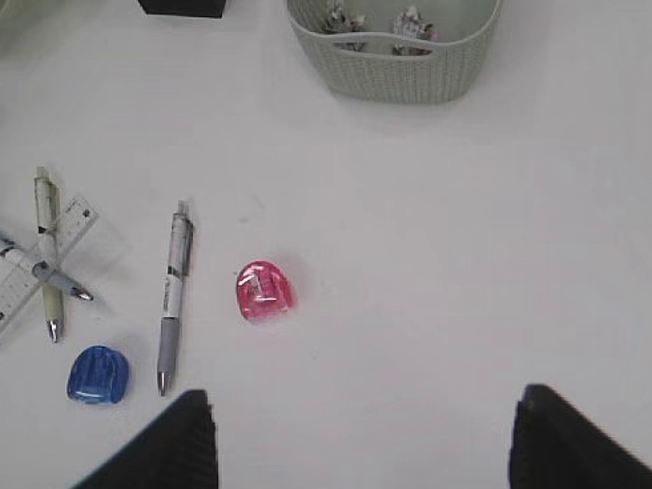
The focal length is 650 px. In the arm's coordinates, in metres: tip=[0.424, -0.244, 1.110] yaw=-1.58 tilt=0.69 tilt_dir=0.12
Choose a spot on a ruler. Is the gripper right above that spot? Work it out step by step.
Ruler: at (13, 308)
Spot straight below the gripper: (405, 430)
Offset right in the image ≈ -0.286 m
Offset up in the image ≈ 0.093 m
Image right, in the arm's axes = (cos(yaw), sin(yaw)) = (cos(-1.58), sin(-1.58)) = (-0.009, -1.000)
Image up, in the arm's axes = (-sin(yaw), cos(yaw)) = (1.000, -0.009)
Move = offset right * image right + offset up * image up = -0.286 * (-0.009, -1.000) + 0.093 * (1.000, -0.009) = (0.096, 0.285) m
Target = tip + move = (0.424, -0.244) + (0.096, 0.285) = (0.520, 0.041) m
Length of the move = sqrt(0.096^2 + 0.285^2) = 0.301 m
Lined up (within 0.02 m)? 0.301 >= 0.02, so no
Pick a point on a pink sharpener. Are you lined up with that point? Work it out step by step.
Pink sharpener: at (264, 293)
Spot straight below the gripper: (405, 430)
Offset right in the image ≈ -0.098 m
Offset up in the image ≈ 0.097 m
Image right, in the arm's axes = (cos(yaw), sin(yaw)) = (cos(-1.58), sin(-1.58)) = (-0.009, -1.000)
Image up, in the arm's axes = (-sin(yaw), cos(yaw)) = (1.000, -0.009)
Move = offset right * image right + offset up * image up = -0.098 * (-0.009, -1.000) + 0.097 * (1.000, -0.009) = (0.098, 0.097) m
Target = tip + move = (0.424, -0.244) + (0.098, 0.097) = (0.522, -0.147) m
Length of the move = sqrt(0.098^2 + 0.097^2) = 0.138 m
Lined up (within 0.02 m)? 0.138 >= 0.02, so no
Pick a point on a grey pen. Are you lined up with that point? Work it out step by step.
Grey pen: at (173, 296)
Spot straight below the gripper: (405, 430)
Offset right in the image ≈ -0.168 m
Offset up in the image ≈ 0.098 m
Image right, in the arm's axes = (cos(yaw), sin(yaw)) = (cos(-1.58), sin(-1.58)) = (-0.009, -1.000)
Image up, in the arm's axes = (-sin(yaw), cos(yaw)) = (1.000, -0.009)
Move = offset right * image right + offset up * image up = -0.168 * (-0.009, -1.000) + 0.098 * (1.000, -0.009) = (0.100, 0.167) m
Target = tip + move = (0.424, -0.244) + (0.100, 0.167) = (0.524, -0.077) m
Length of the move = sqrt(0.100^2 + 0.167^2) = 0.195 m
Lined up (within 0.02 m)? 0.195 >= 0.02, so no
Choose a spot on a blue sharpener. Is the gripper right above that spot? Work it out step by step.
Blue sharpener: at (99, 376)
Spot straight below the gripper: (405, 430)
Offset right in the image ≈ -0.214 m
Offset up in the image ≈ 0.041 m
Image right, in the arm's axes = (cos(yaw), sin(yaw)) = (cos(-1.58), sin(-1.58)) = (-0.009, -1.000)
Image up, in the arm's axes = (-sin(yaw), cos(yaw)) = (1.000, -0.009)
Move = offset right * image right + offset up * image up = -0.214 * (-0.009, -1.000) + 0.041 * (1.000, -0.009) = (0.043, 0.214) m
Target = tip + move = (0.424, -0.244) + (0.043, 0.214) = (0.467, -0.030) m
Length of the move = sqrt(0.043^2 + 0.214^2) = 0.218 m
Lined up (within 0.02 m)? 0.218 >= 0.02, so no
